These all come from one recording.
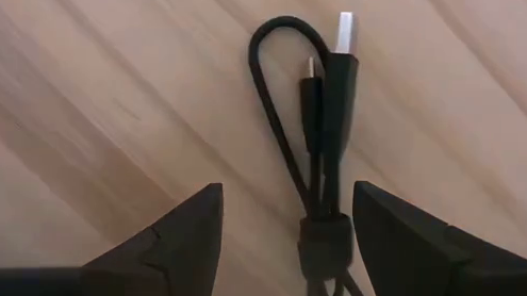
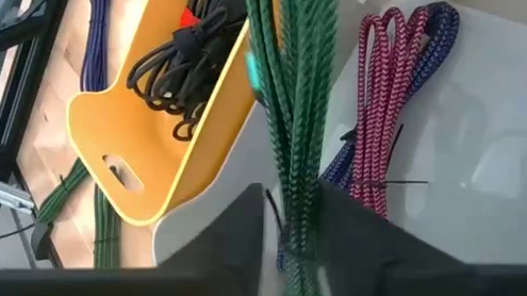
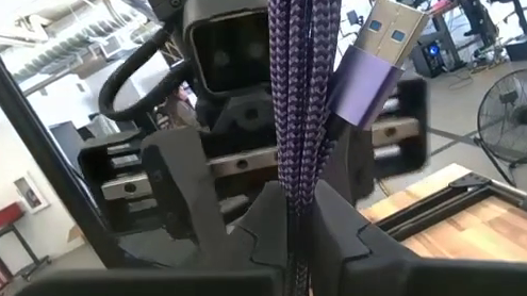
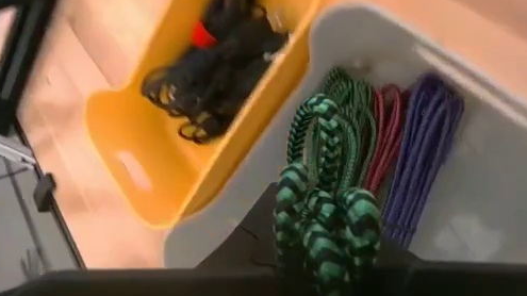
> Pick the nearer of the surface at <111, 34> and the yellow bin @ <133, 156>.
Should be the yellow bin @ <133, 156>.
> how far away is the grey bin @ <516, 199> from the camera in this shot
The grey bin @ <516, 199> sits about 17.7cm away.
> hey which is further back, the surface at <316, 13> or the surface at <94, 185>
It's the surface at <94, 185>.
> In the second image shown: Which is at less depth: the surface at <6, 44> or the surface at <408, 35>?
The surface at <408, 35> sits closer.
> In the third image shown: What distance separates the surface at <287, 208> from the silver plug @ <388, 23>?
~5.2cm
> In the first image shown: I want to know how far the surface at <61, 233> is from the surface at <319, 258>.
Roughly 9.3cm.
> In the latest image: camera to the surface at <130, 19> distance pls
I'd say 37.5cm.
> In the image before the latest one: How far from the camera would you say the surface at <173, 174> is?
Roughly 15.4cm from the viewpoint.
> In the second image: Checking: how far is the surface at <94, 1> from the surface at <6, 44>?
Close to 16.3cm.
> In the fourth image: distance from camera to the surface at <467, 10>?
Around 19.4cm.
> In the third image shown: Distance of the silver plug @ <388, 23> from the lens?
Looks like 8.3cm.
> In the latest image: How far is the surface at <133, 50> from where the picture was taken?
That's 37.1cm.
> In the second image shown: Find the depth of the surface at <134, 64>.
24.6cm.
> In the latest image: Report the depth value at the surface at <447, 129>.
That's 17.9cm.
